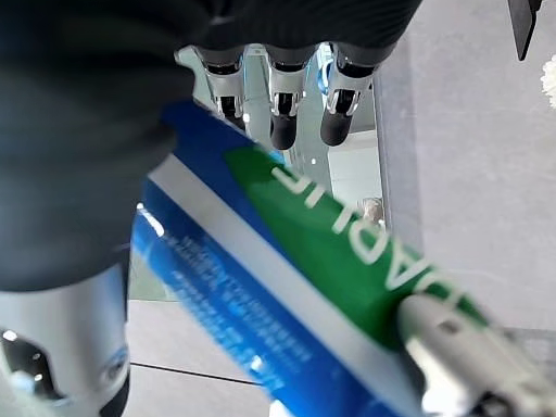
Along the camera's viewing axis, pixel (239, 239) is 9 centimetres out.
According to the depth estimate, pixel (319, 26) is 9 centimetres from the camera.
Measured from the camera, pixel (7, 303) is 7 centimetres away.
